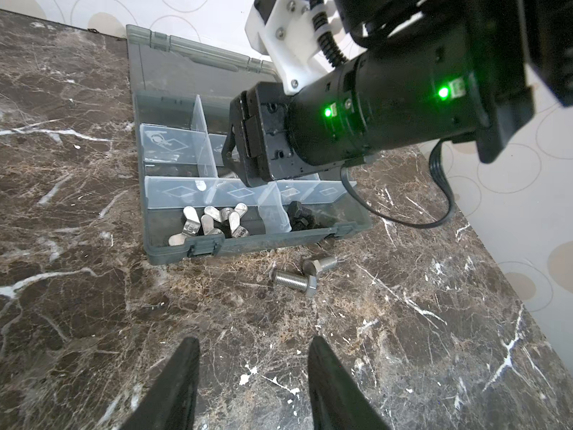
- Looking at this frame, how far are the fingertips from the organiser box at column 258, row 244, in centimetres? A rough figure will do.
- 17 cm
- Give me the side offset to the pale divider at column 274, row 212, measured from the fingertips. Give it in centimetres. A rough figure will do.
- 3 cm right
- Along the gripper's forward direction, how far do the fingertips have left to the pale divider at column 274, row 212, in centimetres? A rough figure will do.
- 20 cm
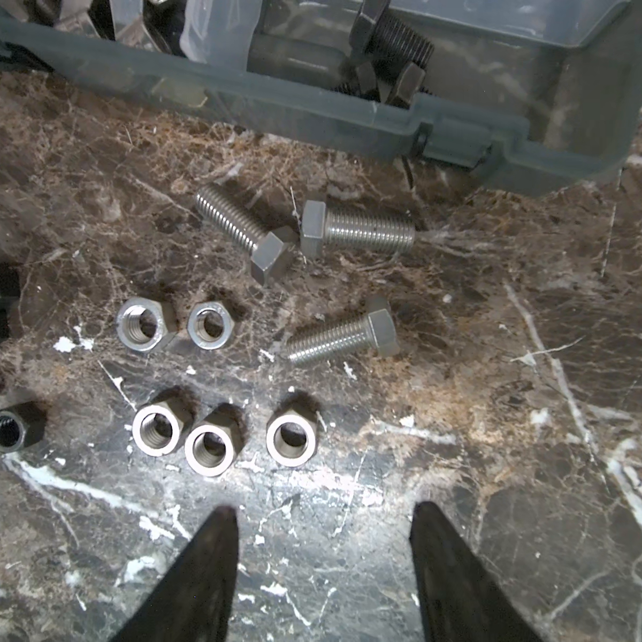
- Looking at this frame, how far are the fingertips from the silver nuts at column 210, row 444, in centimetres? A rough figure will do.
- 11 cm
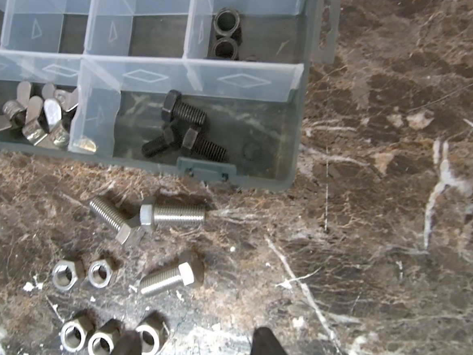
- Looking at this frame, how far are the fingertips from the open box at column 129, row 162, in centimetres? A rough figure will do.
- 12 cm
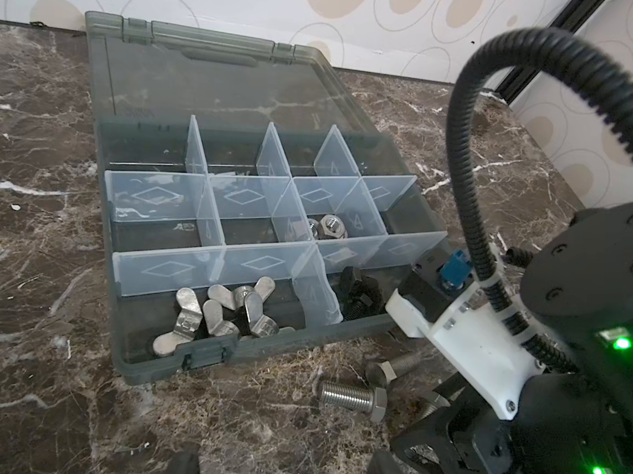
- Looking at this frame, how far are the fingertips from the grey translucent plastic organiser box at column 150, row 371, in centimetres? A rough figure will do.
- 14 cm
